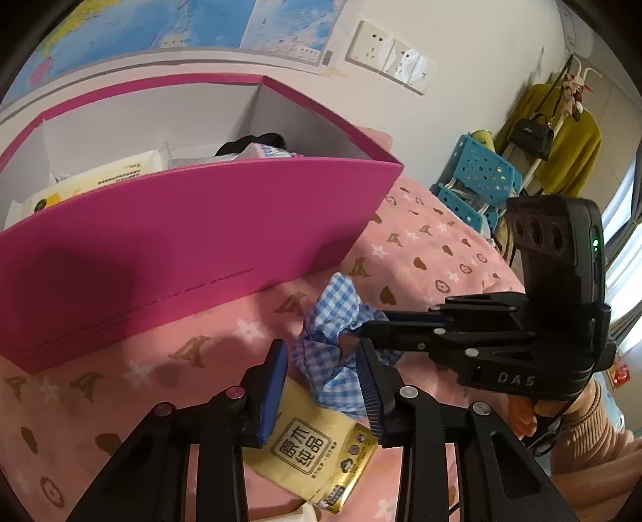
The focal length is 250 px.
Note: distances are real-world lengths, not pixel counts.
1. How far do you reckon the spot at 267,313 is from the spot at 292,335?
24mm
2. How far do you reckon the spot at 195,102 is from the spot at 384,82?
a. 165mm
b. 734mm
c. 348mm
c.
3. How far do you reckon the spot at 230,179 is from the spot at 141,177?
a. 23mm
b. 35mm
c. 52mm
b.
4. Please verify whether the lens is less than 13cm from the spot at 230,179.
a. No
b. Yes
b.
